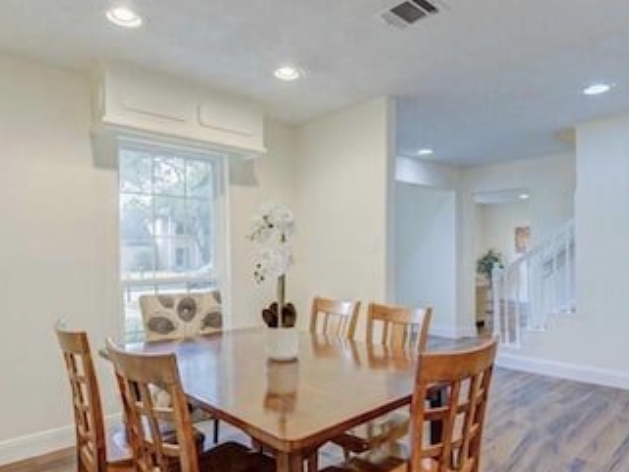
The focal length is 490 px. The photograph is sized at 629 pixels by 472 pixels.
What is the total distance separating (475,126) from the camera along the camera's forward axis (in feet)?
14.3

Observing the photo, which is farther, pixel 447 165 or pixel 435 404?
pixel 447 165

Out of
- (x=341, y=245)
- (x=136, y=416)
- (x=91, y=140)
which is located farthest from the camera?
(x=341, y=245)

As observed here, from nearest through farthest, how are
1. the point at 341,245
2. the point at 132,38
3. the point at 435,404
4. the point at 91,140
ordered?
the point at 435,404, the point at 132,38, the point at 91,140, the point at 341,245

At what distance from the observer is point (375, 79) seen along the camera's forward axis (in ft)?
10.6

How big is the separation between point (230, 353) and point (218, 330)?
71 centimetres

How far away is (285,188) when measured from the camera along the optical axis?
14.0 feet

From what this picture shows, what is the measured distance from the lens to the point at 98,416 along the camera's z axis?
5.96 ft

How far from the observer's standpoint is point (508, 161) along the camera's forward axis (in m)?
6.01

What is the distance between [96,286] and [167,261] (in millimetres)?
565

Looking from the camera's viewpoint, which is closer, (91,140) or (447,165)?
(91,140)

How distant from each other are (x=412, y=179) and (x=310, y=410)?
470 centimetres

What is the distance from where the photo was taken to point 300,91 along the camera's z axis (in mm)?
3475

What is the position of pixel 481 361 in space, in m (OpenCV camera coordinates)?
(0.50, 0.38, 1.43)

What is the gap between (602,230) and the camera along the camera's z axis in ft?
13.4

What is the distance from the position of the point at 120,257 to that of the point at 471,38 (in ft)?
8.45

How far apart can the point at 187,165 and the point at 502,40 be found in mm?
2387

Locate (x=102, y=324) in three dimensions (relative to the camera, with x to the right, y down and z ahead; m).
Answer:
(-1.36, 0.57, 3.24)

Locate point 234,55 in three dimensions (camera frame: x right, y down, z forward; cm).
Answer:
(-46, -105, 290)

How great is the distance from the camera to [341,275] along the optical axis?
12.7ft

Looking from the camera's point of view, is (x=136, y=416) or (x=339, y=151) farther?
(x=339, y=151)

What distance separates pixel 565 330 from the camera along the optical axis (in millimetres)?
4315

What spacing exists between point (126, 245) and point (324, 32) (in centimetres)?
198
